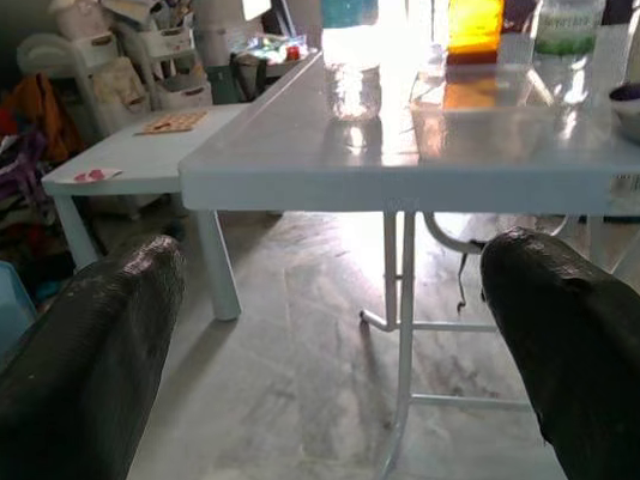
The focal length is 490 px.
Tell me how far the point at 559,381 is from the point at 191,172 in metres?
0.422

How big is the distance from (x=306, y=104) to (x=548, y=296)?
0.578m

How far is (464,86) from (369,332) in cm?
92.5

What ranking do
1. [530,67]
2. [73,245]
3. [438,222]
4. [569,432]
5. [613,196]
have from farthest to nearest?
[73,245], [438,222], [530,67], [613,196], [569,432]

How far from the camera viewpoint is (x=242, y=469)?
1000 mm

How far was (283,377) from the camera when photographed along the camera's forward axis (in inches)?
47.54

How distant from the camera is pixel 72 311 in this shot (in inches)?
2.57

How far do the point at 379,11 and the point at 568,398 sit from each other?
50.3 cm

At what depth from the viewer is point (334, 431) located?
41.84 inches

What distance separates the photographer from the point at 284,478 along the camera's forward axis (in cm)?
97.8

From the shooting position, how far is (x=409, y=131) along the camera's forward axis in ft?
1.631

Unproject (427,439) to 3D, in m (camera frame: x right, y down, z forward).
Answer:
(0.223, 0.417, 1.028)

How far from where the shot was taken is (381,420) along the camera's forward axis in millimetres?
1077

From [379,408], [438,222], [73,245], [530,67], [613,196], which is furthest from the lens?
[73,245]

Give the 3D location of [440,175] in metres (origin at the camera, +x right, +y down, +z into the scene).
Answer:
(0.100, -0.054, 0.411)

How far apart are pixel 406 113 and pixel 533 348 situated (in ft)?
1.633

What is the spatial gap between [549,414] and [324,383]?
3.764 feet

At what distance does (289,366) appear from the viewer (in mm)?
1238

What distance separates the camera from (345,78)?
0.524 meters

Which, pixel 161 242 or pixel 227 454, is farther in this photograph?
pixel 227 454

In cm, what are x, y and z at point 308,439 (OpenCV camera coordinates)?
(-2.5, 42.8, 105.0)

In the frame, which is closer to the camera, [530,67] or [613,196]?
[613,196]

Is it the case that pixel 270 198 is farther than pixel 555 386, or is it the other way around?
pixel 270 198
